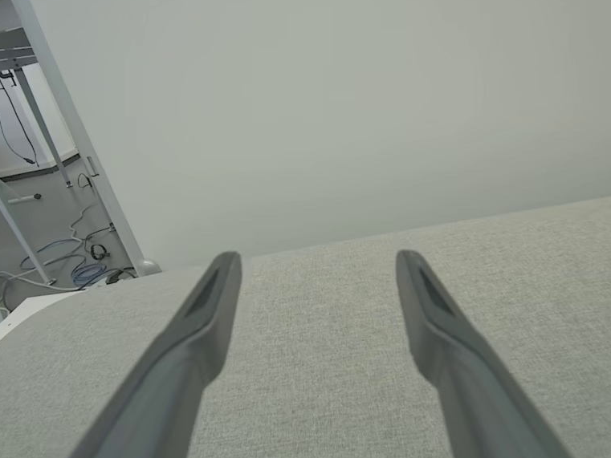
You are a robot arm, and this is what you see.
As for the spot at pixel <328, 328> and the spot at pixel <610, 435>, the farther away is the spot at pixel <328, 328>.
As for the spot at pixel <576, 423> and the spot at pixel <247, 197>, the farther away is the spot at pixel <247, 197>.
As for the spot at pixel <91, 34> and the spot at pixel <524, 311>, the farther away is the spot at pixel <91, 34>.
